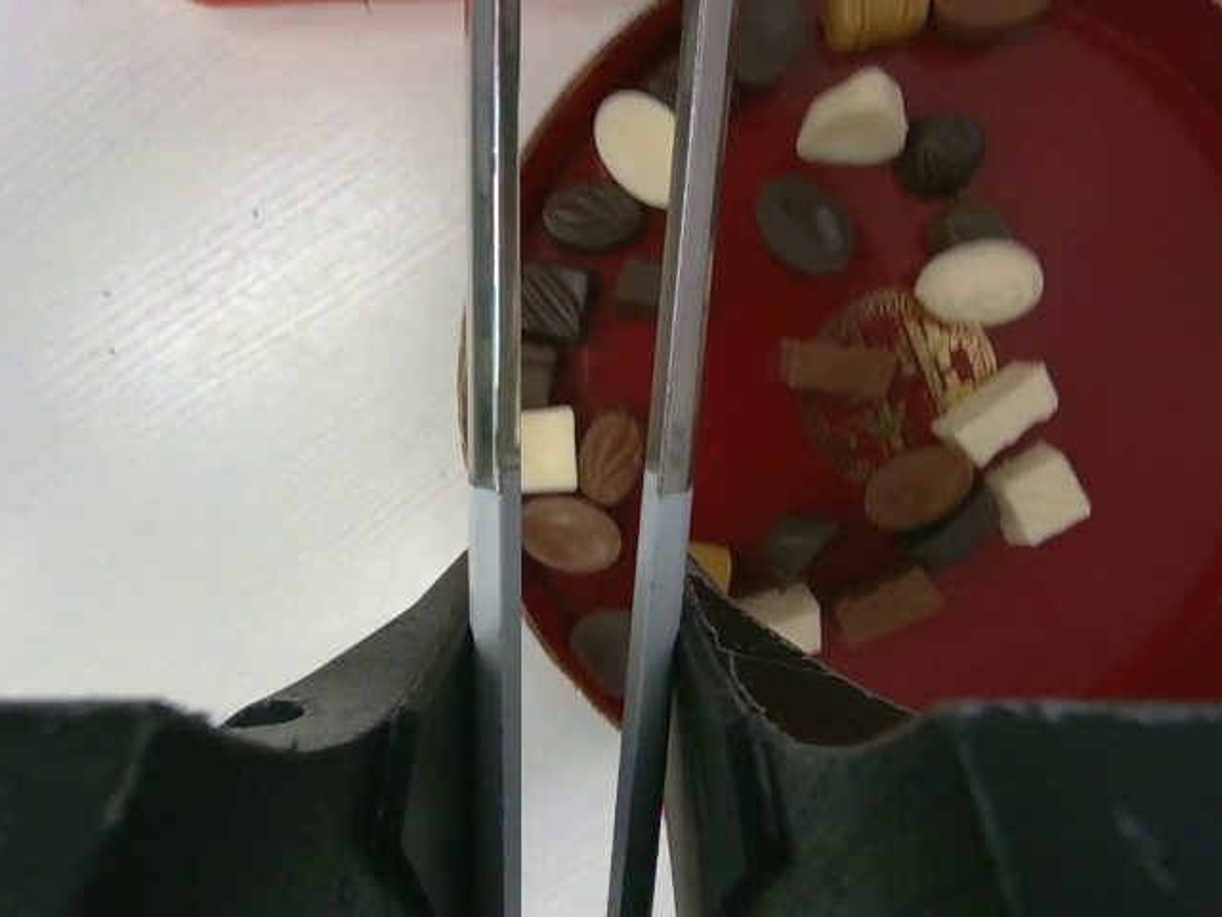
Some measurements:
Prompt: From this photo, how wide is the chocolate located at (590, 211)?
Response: I'd say 0.023m.

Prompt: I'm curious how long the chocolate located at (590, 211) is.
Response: Around 0.034m, longest side.

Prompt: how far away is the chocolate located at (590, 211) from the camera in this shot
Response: It's 0.274m away.

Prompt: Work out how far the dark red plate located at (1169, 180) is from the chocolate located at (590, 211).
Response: Roughly 0.200m in a straight line.

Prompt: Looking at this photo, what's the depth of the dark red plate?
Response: Its depth is about 0.282m.

